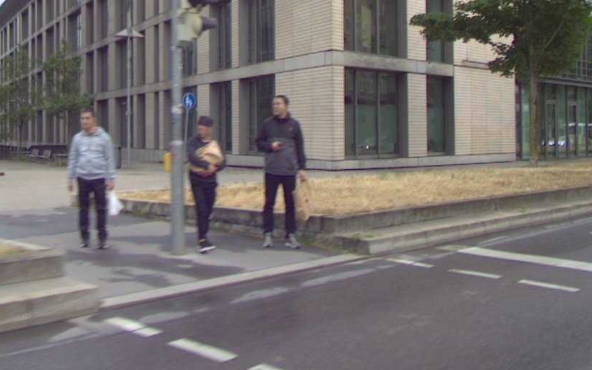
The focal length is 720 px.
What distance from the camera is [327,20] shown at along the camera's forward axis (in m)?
25.1

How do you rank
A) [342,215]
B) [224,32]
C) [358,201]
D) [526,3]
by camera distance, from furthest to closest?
[224,32]
[526,3]
[358,201]
[342,215]

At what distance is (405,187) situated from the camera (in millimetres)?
13286

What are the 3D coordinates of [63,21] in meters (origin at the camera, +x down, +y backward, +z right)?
(-13.41, -58.25, -19.62)

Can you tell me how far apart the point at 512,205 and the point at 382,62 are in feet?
48.7

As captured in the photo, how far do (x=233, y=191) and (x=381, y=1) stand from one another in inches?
657

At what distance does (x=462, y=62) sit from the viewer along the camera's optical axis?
1261 inches

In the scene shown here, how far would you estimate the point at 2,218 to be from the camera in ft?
33.2

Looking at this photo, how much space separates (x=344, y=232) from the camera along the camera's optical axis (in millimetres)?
9039

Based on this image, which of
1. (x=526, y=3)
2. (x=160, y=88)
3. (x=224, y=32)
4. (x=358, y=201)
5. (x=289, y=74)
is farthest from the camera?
(x=160, y=88)

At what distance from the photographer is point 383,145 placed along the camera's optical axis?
31403mm

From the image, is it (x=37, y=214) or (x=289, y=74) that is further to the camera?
(x=289, y=74)

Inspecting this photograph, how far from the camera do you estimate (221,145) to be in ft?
27.8

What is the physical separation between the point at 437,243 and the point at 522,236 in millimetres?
2034

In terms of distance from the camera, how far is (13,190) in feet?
51.8

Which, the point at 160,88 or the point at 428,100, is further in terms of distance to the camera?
the point at 160,88

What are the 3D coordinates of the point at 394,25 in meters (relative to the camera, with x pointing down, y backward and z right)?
(-6.50, -31.41, 4.05)

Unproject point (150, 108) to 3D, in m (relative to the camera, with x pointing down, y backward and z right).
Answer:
(-4.12, -40.26, -8.20)

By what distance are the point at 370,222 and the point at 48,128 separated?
200ft

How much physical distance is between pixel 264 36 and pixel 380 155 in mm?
8680

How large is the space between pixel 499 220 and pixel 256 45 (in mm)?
20122

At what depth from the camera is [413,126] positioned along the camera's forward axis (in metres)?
29.0
